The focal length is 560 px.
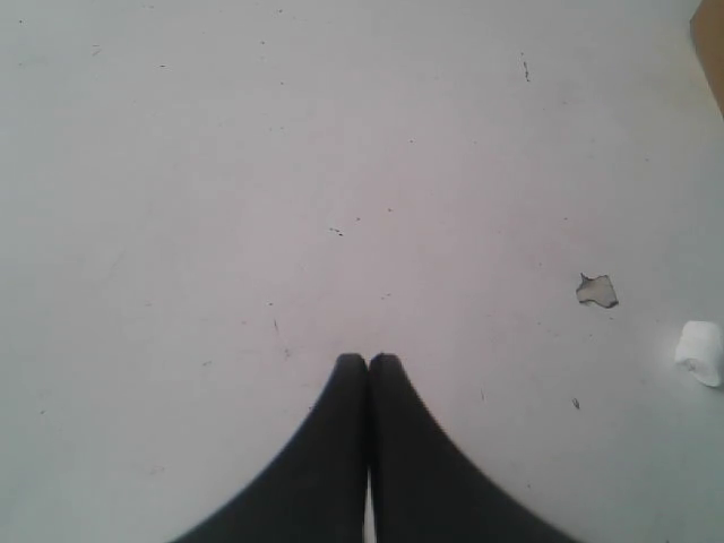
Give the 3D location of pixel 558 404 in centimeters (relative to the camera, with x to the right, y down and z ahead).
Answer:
(8.8, 7.1, 25.1)

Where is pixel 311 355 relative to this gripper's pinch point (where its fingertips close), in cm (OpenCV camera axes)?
(-2.5, 1.9, 13.8)

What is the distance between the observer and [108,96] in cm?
38.3

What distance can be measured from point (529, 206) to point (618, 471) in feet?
0.505

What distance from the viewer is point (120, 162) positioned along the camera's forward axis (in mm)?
339

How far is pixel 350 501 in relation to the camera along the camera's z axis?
67mm

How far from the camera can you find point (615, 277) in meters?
0.301

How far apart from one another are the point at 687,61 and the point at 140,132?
1.376 ft

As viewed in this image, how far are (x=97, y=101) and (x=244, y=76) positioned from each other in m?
0.101

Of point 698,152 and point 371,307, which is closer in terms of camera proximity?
point 371,307

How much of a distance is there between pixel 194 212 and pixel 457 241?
14.9 centimetres

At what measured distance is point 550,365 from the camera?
264mm

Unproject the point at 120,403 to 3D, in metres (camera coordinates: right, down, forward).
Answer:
(-0.103, 0.067, 0.240)

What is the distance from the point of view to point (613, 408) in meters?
0.252

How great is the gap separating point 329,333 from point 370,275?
41 millimetres

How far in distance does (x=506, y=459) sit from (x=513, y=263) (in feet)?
0.355

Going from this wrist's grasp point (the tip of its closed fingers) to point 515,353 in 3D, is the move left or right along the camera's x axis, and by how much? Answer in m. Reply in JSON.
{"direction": "right", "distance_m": 0.072}

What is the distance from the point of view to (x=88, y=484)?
0.219 meters

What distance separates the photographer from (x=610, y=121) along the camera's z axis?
393 millimetres

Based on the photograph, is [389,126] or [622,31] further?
[622,31]

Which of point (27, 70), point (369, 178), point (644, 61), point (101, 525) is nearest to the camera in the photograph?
point (101, 525)

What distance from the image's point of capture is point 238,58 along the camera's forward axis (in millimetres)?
425

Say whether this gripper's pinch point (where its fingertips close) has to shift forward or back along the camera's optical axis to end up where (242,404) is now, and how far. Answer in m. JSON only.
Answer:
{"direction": "forward", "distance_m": 0.122}

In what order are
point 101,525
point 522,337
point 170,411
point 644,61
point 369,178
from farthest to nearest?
point 644,61 → point 369,178 → point 522,337 → point 170,411 → point 101,525

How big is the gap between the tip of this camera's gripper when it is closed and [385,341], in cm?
14.7

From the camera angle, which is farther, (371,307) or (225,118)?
(225,118)

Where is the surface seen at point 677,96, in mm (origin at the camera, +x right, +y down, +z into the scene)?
(234, -110, 416)
